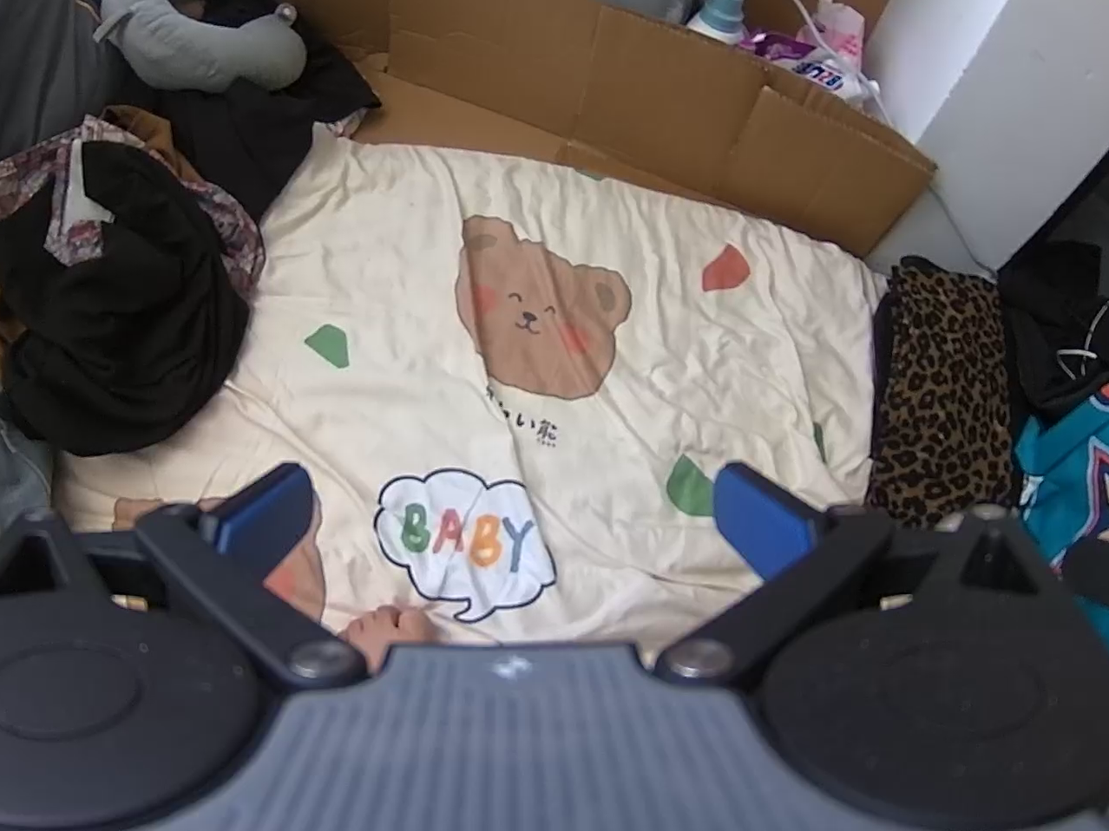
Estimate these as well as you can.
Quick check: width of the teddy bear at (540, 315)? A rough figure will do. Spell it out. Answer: Eighteen centimetres.
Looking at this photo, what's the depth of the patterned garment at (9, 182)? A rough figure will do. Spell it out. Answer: Fifty-three centimetres.
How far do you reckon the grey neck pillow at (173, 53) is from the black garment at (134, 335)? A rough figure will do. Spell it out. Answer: Thirty-three centimetres.
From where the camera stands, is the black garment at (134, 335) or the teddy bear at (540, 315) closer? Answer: The black garment.
